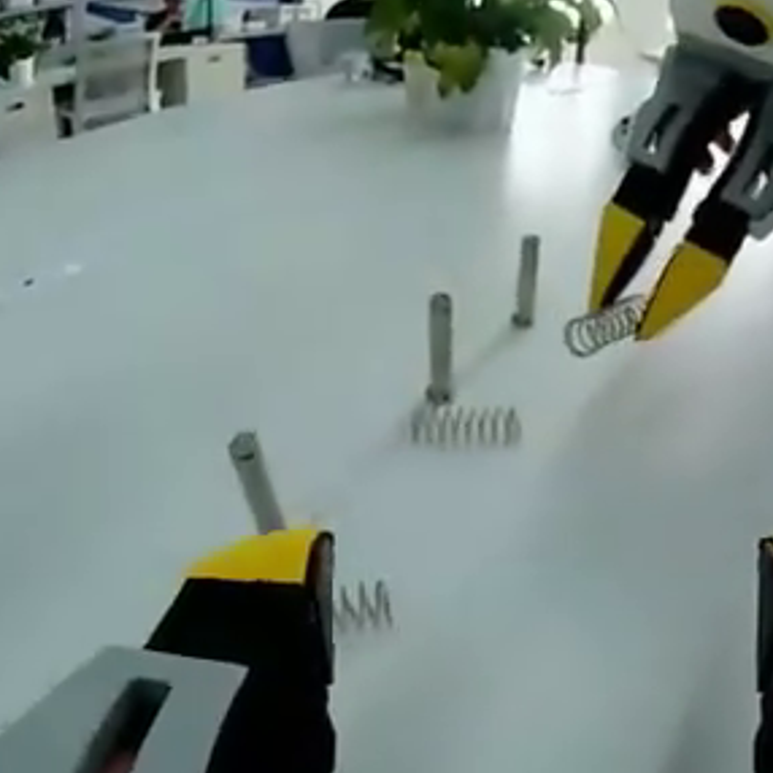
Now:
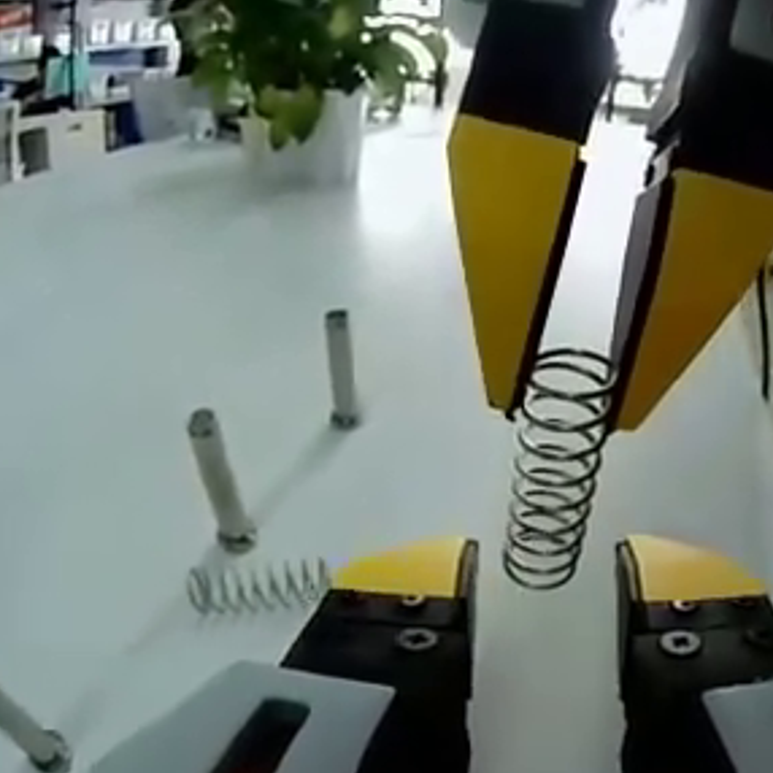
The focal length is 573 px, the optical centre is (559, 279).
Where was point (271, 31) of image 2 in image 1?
out of view
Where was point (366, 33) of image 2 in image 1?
[529, 1]
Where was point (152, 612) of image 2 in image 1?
[372, 439]
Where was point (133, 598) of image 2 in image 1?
[355, 430]
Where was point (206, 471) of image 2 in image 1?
[435, 337]
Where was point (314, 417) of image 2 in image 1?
[497, 316]
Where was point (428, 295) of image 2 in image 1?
[584, 235]
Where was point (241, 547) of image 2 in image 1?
[444, 399]
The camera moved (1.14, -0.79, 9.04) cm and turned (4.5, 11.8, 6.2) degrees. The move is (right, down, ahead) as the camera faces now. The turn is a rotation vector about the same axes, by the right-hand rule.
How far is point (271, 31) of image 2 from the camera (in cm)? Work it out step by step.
In image 1: out of view, so can't triangulate
Estimated depth ≈ 60.6 cm
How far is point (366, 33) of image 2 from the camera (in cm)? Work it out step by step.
In image 1: (529, 1)
Lens distortion: too large to triangulate
Estimated depth ≈ 66.1 cm
